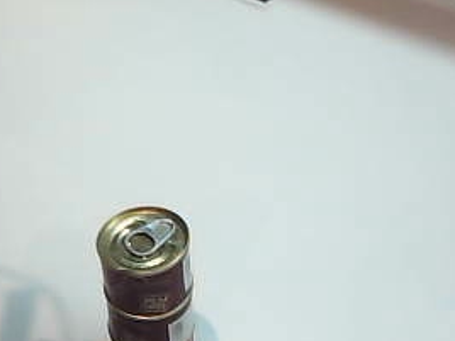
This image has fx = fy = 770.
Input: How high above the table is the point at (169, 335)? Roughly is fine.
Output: Its height is 5 centimetres.
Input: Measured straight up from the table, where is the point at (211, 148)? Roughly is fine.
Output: It's 0 centimetres up.
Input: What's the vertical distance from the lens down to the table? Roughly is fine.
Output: The camera is at 44 centimetres.
